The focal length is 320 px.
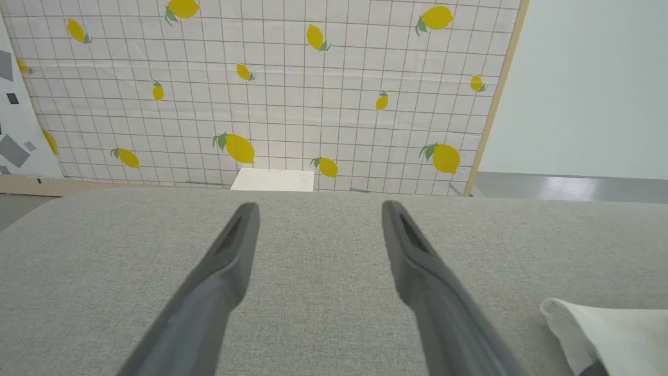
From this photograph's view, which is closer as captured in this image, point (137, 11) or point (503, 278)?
point (503, 278)

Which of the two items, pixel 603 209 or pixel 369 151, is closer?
pixel 603 209

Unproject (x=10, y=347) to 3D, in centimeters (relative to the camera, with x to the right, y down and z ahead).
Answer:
(-23.5, 11.7, 19.9)

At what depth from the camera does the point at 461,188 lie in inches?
38.98

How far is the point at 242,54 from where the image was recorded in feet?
2.553

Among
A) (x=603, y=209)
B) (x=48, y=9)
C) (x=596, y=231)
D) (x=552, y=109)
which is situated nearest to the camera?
(x=596, y=231)

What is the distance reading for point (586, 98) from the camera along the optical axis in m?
1.050

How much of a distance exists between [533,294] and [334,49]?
688 mm

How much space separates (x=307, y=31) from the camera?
0.761 m

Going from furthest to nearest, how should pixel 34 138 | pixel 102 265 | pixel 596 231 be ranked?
1. pixel 34 138
2. pixel 596 231
3. pixel 102 265

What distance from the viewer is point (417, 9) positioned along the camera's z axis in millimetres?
751

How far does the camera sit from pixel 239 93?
2.711ft

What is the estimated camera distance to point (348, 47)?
2.573 ft

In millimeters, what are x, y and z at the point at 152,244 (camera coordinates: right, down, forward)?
(-186, 57, 306)

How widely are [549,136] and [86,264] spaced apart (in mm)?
1295

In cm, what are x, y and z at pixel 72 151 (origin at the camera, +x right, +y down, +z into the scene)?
(-80.4, -11.5, 88.8)

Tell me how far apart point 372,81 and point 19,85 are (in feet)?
3.173

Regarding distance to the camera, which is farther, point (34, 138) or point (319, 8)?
point (34, 138)

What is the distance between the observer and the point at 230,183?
96.4 cm

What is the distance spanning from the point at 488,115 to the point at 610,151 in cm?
61.8

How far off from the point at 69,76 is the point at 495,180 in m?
1.390

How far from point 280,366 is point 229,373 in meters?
0.034

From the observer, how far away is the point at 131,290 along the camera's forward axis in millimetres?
251
